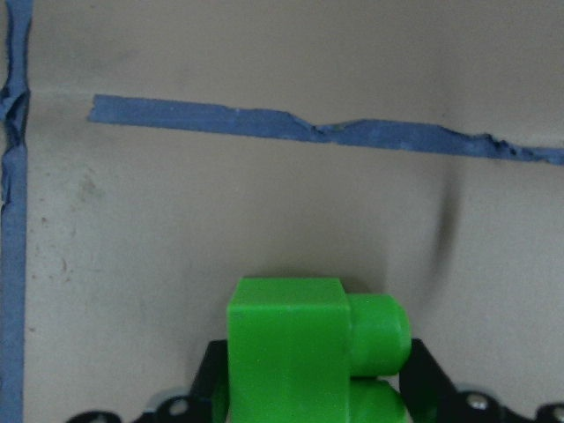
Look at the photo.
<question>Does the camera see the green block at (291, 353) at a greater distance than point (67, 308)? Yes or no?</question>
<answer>no</answer>
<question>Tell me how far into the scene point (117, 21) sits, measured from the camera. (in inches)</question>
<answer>approx. 5.8 inches</answer>
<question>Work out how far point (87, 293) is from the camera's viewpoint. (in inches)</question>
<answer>approx. 6.2 inches</answer>
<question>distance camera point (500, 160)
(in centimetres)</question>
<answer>approx. 14.8 centimetres</answer>
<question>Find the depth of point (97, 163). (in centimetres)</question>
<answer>approx. 15.3 centimetres</answer>
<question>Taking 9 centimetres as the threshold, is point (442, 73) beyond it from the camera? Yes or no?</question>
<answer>yes</answer>
